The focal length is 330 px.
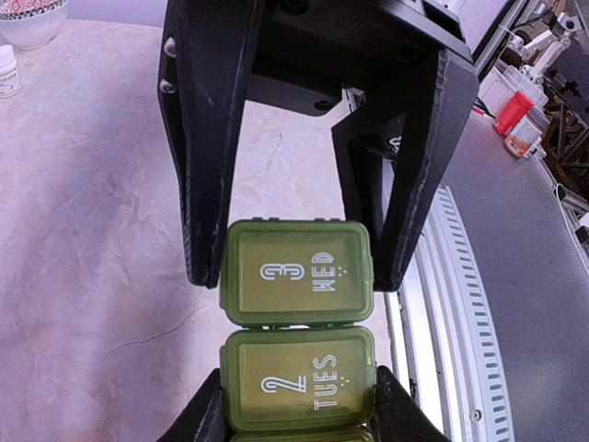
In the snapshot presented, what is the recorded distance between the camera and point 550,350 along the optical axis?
28.1 centimetres

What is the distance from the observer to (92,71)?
12.95 inches

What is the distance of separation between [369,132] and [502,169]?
0.52 meters

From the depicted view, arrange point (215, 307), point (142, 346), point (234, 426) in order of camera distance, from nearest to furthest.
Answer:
point (234, 426), point (142, 346), point (215, 307)

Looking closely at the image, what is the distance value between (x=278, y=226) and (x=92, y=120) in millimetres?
302

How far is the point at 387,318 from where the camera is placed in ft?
0.82

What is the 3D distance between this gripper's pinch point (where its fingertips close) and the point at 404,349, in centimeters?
17.4

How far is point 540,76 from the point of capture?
0.90 m

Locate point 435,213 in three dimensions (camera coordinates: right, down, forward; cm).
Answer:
(16.2, -1.0, 35.2)

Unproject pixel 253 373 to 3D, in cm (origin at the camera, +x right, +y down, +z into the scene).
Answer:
(-1.0, 3.8, 7.4)

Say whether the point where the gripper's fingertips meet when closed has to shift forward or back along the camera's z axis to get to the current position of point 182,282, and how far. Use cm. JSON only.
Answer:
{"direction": "forward", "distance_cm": 12.3}

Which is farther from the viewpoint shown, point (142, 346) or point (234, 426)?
point (142, 346)

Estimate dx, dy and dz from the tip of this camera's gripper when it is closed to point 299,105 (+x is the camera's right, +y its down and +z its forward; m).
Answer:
(0.000, -0.095, 0.025)

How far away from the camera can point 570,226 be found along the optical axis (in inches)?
19.20

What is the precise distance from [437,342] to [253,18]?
0.27m

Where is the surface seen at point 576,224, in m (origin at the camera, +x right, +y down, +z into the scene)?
(0.614, 0.006, 0.524)

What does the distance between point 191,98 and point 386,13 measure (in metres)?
0.06

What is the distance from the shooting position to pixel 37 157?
0.764ft

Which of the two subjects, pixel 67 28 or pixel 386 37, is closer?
pixel 386 37

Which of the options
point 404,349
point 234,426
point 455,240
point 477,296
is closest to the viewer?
point 234,426

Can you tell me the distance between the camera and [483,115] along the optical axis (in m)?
0.65

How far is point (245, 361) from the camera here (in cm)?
7.5

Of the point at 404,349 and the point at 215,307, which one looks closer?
the point at 215,307

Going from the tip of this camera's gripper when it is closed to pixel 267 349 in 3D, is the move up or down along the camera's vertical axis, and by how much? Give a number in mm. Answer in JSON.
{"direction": "up", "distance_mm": 19}

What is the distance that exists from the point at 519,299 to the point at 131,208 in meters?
0.41

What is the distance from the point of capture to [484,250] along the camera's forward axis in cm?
34.3

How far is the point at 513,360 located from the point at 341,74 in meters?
0.32
